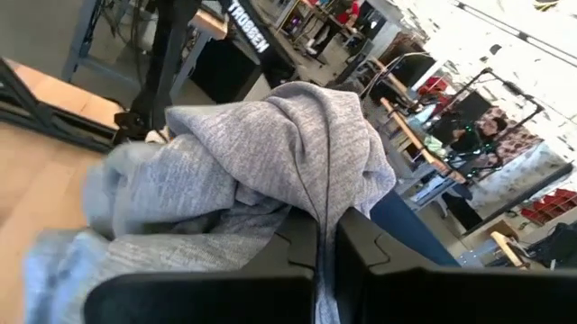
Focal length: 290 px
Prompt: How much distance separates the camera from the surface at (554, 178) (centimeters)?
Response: 361.7 cm

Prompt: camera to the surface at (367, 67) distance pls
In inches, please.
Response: 180.8 in

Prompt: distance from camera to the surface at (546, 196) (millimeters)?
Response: 3751 mm

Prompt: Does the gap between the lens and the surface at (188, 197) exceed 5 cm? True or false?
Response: true

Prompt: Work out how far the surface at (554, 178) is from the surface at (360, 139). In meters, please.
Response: 4.840 m

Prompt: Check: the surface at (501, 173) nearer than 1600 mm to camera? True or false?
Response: false

